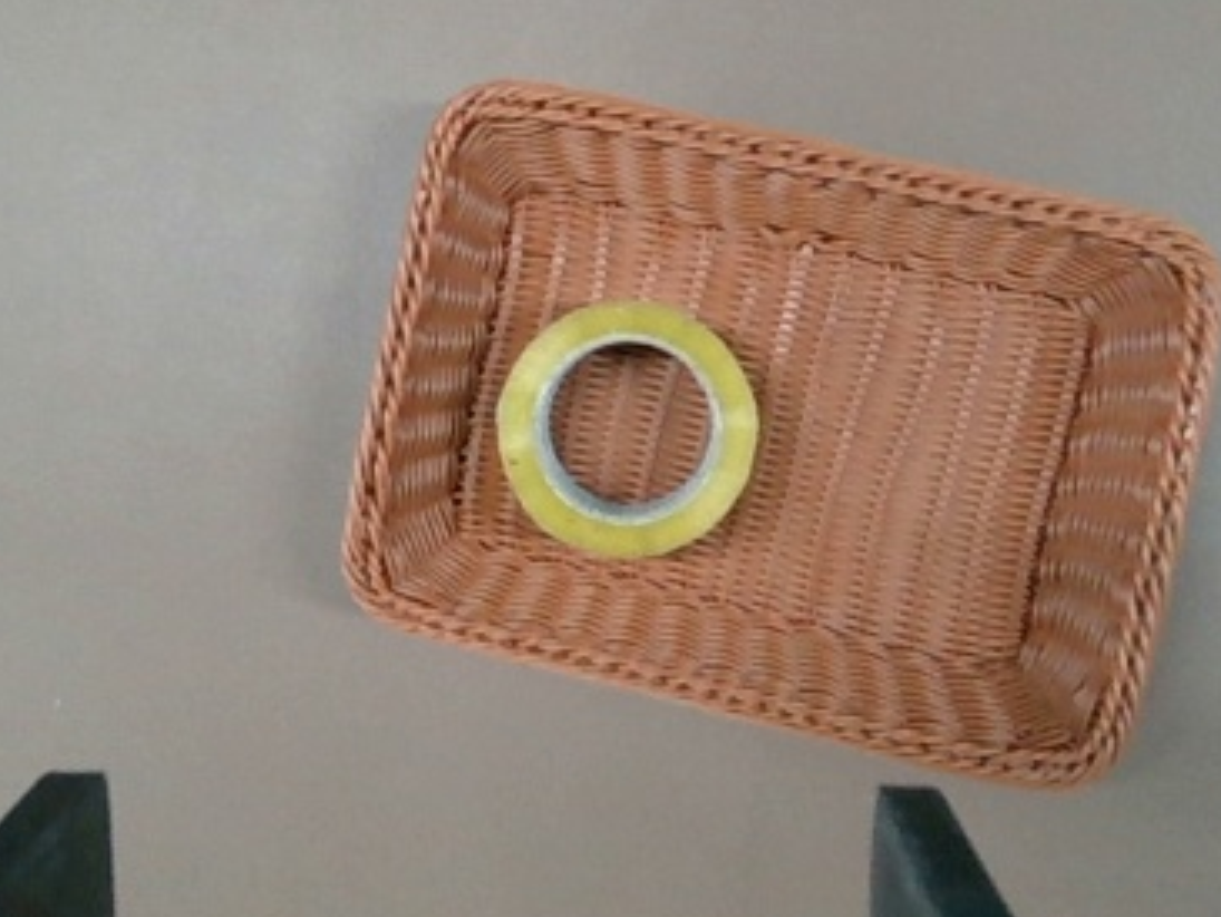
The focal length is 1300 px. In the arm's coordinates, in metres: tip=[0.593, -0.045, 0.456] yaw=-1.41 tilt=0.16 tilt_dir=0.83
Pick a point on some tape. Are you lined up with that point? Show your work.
Tape: pixel (607, 527)
Where the gripper would land: (653, 538)
Gap right in the picture ~ -0.020 m
Gap up in the picture ~ 0.005 m
Picture right, in the arm's axes = (cos(yaw), sin(yaw)) = (cos(-1.41), sin(-1.41)) = (0.160, -0.987)
Picture up, in the arm's axes = (-sin(yaw), cos(yaw)) = (0.987, 0.160)
Move = gap right * picture right + gap up * picture up = -0.020 * (0.160, -0.987) + 0.005 * (0.987, 0.160) = (0.002, 0.021) m
New position = tip + move = (0.593, -0.045) + (0.002, 0.021) = (0.595, -0.024) m
Length of the move = sqrt(0.002**2 + 0.021**2) = 0.021 m
Lined up (within 0.02 m)? 0.021 >= 0.02, so no
